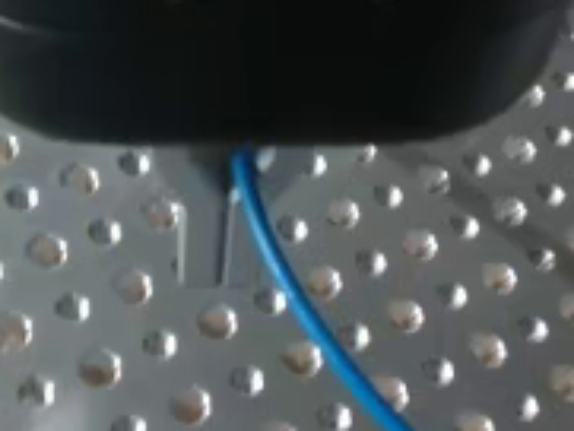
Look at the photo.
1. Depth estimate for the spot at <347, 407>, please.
211 mm
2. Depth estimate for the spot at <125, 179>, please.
220 mm
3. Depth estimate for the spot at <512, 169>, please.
259 mm
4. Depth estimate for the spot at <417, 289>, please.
232 mm
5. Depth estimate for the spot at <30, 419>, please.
186 mm
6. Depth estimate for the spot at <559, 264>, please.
248 mm
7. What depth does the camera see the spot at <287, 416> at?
205 mm
